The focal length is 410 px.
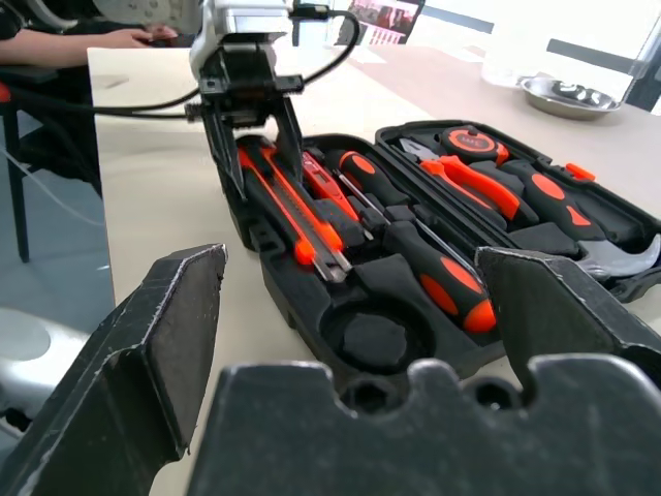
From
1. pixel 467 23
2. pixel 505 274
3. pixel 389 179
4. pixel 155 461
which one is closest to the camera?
pixel 155 461

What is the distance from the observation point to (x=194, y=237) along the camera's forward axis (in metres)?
0.278

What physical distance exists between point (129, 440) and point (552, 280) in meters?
0.076

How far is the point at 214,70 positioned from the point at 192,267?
0.233 metres

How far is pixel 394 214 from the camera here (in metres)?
0.287

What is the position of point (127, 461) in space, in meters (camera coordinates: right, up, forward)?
(-0.031, -0.034, 0.062)

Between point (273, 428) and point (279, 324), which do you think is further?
point (279, 324)

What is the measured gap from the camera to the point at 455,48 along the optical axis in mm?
911

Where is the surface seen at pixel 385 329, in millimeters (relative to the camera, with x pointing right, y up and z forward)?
(31, -44, 212)

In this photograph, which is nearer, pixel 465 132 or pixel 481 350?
pixel 481 350

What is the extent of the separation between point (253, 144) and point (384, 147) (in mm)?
122

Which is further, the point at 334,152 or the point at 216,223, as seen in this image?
the point at 334,152

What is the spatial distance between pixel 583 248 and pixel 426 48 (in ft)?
2.417

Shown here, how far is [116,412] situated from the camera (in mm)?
60

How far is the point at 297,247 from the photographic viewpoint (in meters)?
0.237

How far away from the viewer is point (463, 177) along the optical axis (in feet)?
1.142

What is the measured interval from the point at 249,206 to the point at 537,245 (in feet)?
0.636

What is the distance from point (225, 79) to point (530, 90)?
549 millimetres

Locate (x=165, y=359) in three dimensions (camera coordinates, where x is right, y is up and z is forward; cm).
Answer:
(-2.5, -1.8, 6.4)

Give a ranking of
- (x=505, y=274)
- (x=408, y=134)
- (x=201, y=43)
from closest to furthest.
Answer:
(x=505, y=274), (x=201, y=43), (x=408, y=134)

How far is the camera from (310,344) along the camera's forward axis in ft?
0.667

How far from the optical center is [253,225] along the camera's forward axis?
0.839ft

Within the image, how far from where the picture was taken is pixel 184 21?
0.971 feet
